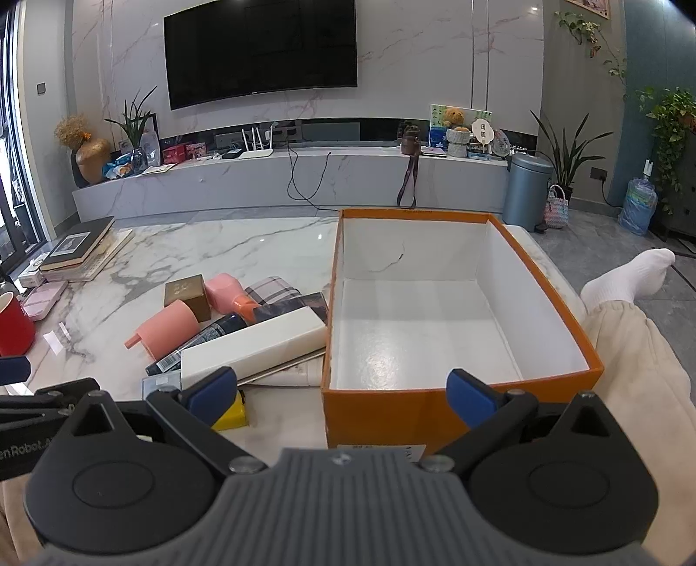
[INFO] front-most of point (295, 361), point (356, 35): Point (295, 361).
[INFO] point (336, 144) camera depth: 1.87 meters.
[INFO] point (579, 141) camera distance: 1.56 meters.
